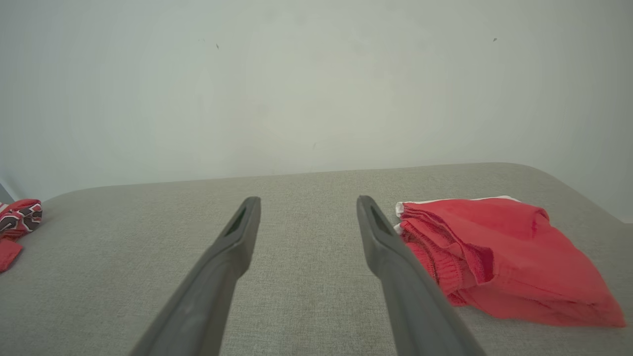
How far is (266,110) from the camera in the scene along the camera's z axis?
1.814 feet

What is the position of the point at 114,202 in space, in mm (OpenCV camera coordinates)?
(-357, 47, 421)

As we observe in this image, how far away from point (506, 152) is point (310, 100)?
459 mm

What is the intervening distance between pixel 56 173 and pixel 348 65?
92.1 centimetres

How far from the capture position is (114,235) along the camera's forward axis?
12.82 inches

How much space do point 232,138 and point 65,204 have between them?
1.156 feet

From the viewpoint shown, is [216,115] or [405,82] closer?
[405,82]

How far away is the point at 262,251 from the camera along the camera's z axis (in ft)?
0.883

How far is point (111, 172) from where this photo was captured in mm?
682

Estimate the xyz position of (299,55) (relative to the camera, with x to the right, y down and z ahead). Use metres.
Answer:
(-0.032, -0.248, 0.493)

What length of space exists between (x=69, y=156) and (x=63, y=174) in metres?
0.080

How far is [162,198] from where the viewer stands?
0.411 m

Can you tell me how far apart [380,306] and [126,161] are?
751 millimetres

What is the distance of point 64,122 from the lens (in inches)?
24.59

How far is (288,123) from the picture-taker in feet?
1.843

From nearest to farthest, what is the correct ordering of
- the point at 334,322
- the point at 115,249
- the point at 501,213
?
the point at 334,322
the point at 501,213
the point at 115,249

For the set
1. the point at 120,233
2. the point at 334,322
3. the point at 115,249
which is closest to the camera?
the point at 334,322

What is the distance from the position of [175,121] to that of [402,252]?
0.652 metres

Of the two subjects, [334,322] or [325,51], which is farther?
[325,51]

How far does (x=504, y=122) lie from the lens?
0.507 m

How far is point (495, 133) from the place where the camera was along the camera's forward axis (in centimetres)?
52.1

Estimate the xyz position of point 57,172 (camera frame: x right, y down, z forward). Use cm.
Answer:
(-79.1, -1.3, 70.7)
